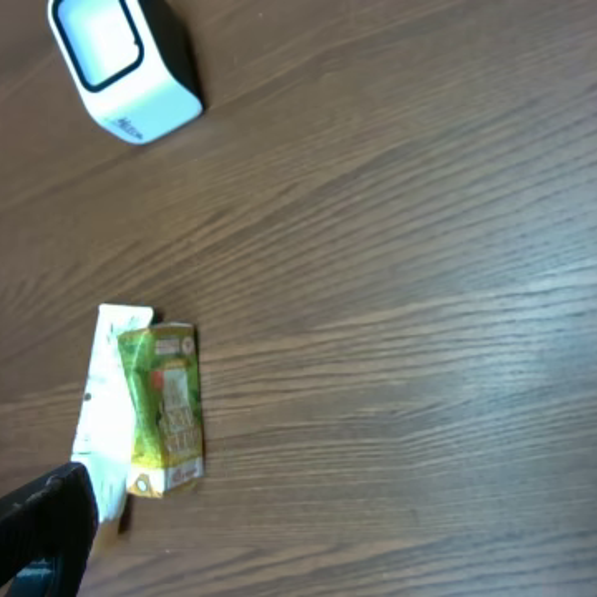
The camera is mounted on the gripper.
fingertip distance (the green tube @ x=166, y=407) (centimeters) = 36.8
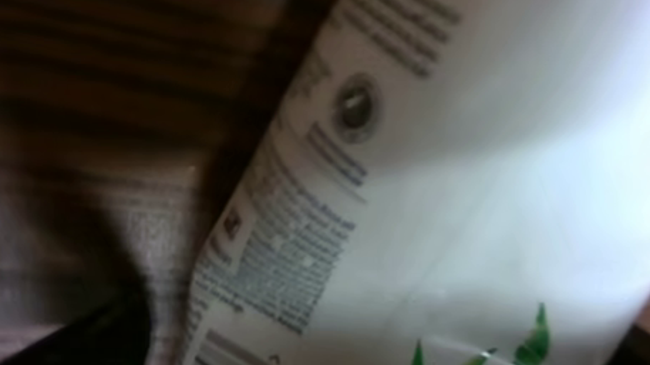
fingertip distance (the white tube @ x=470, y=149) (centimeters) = 5.6
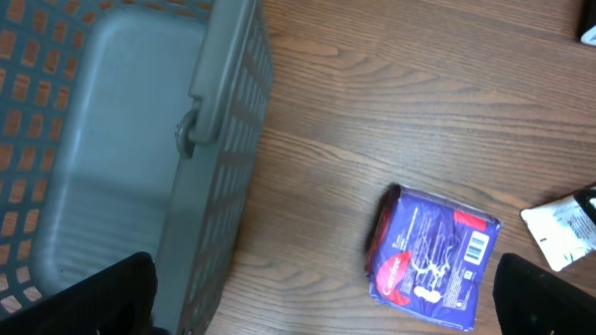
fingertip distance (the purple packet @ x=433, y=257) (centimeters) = 28.8
